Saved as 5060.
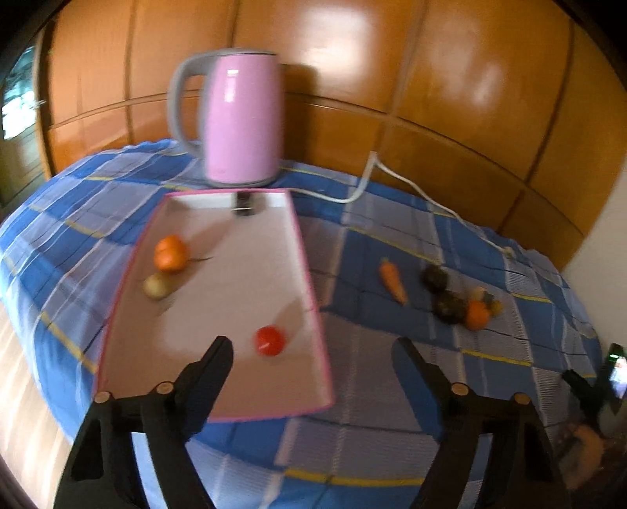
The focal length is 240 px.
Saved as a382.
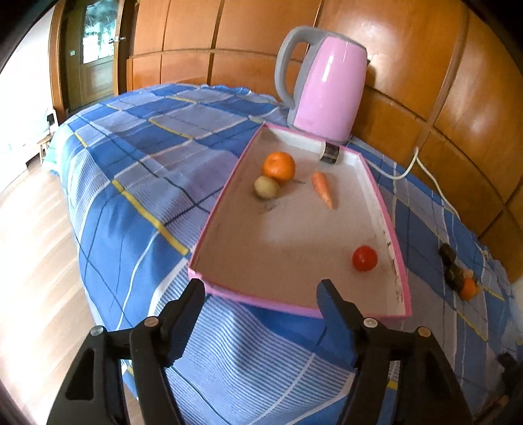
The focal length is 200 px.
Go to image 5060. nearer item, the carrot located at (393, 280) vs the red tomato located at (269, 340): The red tomato
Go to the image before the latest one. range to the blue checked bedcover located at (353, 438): 15cm
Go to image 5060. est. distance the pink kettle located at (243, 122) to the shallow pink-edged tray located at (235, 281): 24cm
